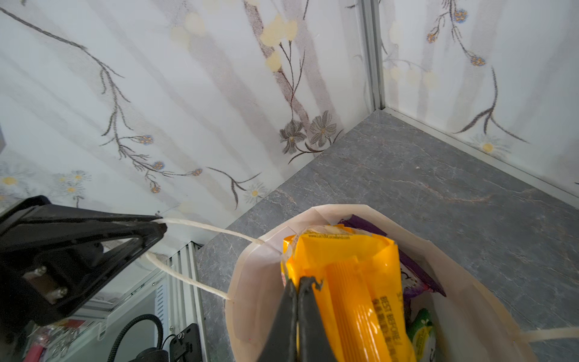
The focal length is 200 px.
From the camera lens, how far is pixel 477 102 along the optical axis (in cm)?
42.0

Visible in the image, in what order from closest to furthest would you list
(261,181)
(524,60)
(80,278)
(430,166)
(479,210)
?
(80,278) < (524,60) < (479,210) < (430,166) < (261,181)

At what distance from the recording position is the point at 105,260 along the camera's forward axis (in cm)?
15.8

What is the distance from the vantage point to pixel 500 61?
1.147ft

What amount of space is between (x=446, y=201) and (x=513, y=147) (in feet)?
0.54

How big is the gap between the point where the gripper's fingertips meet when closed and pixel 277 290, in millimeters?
185

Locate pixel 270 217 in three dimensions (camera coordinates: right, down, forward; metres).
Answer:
(-0.067, 0.109, 0.570)

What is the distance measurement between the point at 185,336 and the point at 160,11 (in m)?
0.61

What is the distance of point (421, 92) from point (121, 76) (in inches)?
25.55

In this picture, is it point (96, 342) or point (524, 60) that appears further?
point (96, 342)

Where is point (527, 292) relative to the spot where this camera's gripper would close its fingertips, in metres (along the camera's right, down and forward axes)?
(0.352, 0.115, 0.213)

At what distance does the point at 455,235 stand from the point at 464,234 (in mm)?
14

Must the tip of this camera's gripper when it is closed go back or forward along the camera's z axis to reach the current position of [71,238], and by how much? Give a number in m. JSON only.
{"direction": "forward", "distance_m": 0.037}

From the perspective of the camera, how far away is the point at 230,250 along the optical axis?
55.9 cm

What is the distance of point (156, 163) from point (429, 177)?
621 mm

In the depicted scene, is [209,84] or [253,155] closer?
[209,84]

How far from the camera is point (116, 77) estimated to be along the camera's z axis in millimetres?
360

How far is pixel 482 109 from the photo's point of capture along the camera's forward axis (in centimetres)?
42.1

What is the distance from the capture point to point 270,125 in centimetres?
54.1

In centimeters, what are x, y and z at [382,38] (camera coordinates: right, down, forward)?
(22.3, -32.5, 51.9)

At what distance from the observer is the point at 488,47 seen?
0.35 metres

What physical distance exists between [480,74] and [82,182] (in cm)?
81.2

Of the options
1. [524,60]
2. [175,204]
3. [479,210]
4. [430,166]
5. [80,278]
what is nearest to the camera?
[80,278]

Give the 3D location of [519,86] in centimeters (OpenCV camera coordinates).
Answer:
(38.6, -14.2, 34.9)

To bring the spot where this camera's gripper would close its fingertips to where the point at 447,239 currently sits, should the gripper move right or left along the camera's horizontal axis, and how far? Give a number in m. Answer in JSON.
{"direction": "right", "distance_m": 0.287}

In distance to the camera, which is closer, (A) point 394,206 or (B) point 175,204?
(A) point 394,206

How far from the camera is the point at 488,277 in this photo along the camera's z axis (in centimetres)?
33.3
